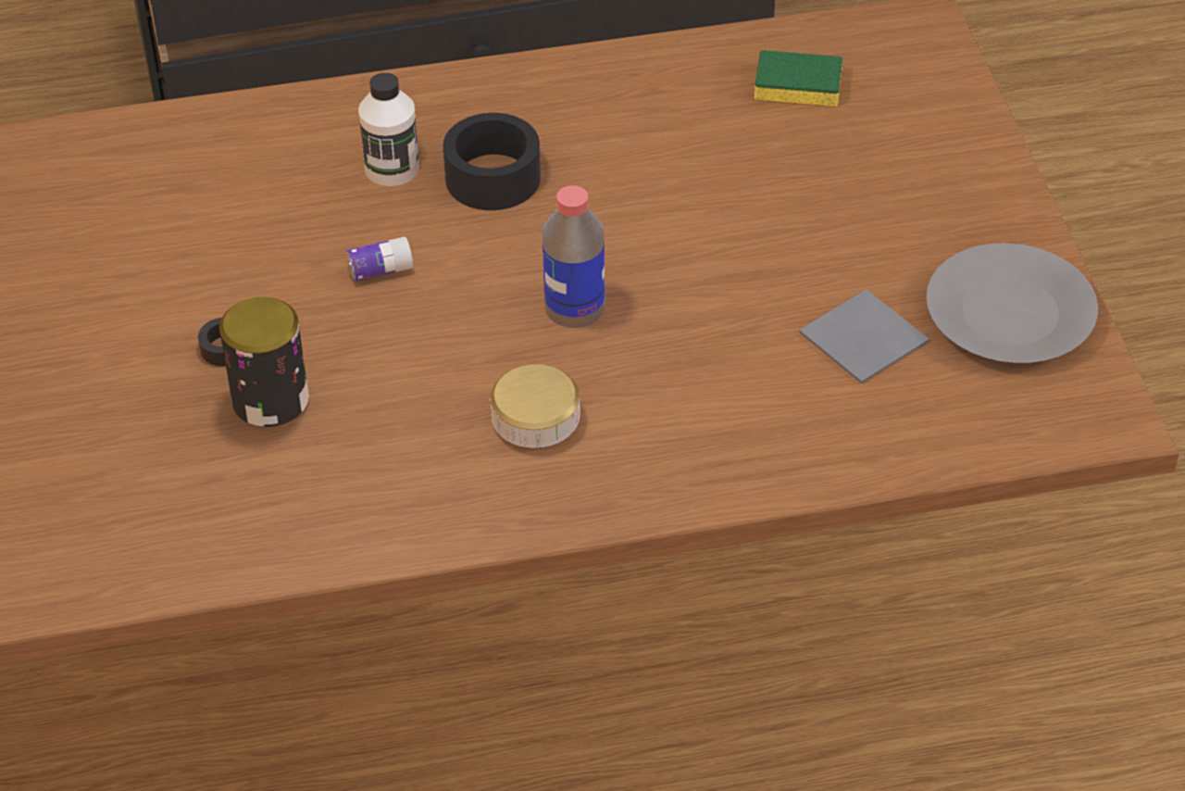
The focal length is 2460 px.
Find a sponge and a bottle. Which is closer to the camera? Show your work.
Sponge: pixel (798, 78), depth ≈ 267.4 cm
Bottle: pixel (573, 261), depth ≈ 238.4 cm
Comparison: 238.4 < 267.4
Answer: bottle
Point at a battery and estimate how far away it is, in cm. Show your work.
Position in the image: (380, 258)
Edges: (349, 265), (411, 251)
Size in the image = √((411 - 349)² + (265 - 251)²) = 64 px
Real size ≈ 6.4 cm
Depth = focal length × real size / size in the image = 2460 × 6.4 / 64 = 246.0 cm
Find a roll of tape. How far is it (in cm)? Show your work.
Position in the image: (492, 181)
Edges: (445, 164), (540, 158)
Size in the image = √((540 - 445)² + (164 - 158)²) = 95 px
Real size ≈ 9.9 cm
Depth = focal length × real size / size in the image = 2460 × 9.9 / 95 = 256.4 cm
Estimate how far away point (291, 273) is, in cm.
250.7
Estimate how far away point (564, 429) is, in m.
2.330
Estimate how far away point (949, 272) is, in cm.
247.8
